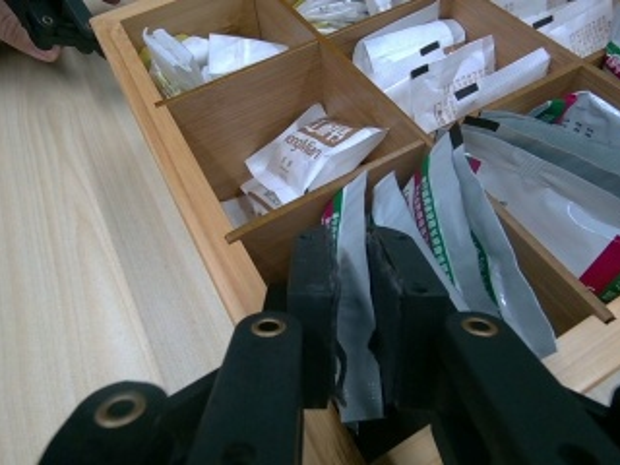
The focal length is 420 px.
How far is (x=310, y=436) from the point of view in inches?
3.50

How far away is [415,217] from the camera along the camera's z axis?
10.7cm

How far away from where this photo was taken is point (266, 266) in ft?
0.454

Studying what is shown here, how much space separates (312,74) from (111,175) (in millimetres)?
134

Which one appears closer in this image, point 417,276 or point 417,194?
point 417,276

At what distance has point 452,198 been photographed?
0.115 metres

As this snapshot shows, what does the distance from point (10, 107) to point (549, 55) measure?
31.9cm

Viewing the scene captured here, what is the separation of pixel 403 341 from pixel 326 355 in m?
0.014

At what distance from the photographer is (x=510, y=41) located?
0.563ft

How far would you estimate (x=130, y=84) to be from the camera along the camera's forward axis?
0.544 ft

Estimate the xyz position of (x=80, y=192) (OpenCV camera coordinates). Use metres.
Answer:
(-0.129, -0.022, 0.236)

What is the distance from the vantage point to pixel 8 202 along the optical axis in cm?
23.7

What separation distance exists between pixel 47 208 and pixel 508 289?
23.8 cm

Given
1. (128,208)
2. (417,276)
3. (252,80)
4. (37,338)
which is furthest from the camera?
(128,208)

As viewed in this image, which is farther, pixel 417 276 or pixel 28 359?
pixel 28 359

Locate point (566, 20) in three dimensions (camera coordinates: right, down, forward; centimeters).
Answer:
(11.5, -9.5, 18.6)

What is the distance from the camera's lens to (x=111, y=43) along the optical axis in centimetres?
18.3

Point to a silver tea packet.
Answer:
[349, 291]
